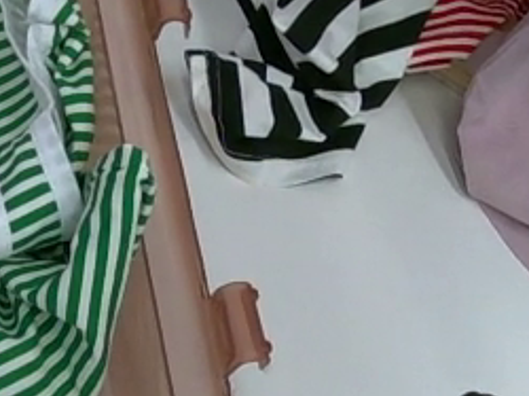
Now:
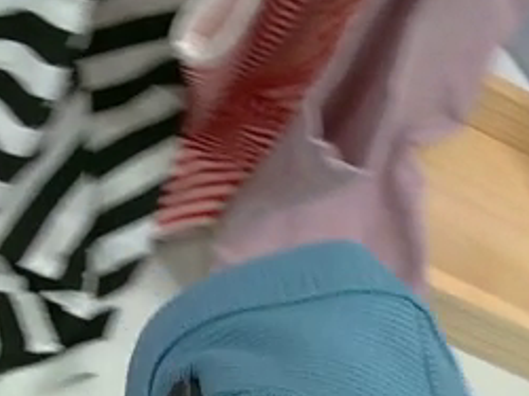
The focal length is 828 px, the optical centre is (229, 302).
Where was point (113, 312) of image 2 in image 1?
[363, 127]
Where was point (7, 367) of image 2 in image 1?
[272, 154]
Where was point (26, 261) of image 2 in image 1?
[313, 52]
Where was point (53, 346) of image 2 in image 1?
[321, 139]
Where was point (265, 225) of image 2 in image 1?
[523, 63]
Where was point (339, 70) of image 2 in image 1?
out of view
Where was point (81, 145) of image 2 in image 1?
out of view
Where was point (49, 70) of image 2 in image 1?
out of view
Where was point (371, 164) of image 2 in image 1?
out of view
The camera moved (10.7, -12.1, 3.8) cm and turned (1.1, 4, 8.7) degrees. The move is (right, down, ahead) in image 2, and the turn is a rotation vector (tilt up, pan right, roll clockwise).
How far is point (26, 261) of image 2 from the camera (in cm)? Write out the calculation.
In image 1: (313, 52)
Lens distortion: small
With the camera's turn undone = (313, 52) rotated by (-1.1, -4, -8.7) degrees = (218, 65)
Shift in y = 65 - 261 = -196 px
Pixels from centre = 65 - 302 = -237 px
Depth = (focal length * move down - pixels from centre * move ahead) / shift = (828 * (-12.1) - (-237) * 3.8) / (-196) = (-10018.8 - (-900.6)) / (-196) = -9118.2 / (-196) = 46.5 cm
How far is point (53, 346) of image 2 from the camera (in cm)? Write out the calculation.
In image 1: (321, 139)
Lens distortion: small
With the camera's turn undone = (321, 139) rotated by (-1.1, -4, -8.7) degrees = (239, 148)
Shift in y = 148 - 346 = -198 px
Pixels from centre = 148 - 302 = -154 px
Depth = (focal length * move down - pixels from centre * move ahead) / shift = (828 * (-12.1) - (-154) * 3.8) / (-198) = (-10018.8 - (-585.2)) / (-198) = -9433.6 / (-198) = 47.6 cm
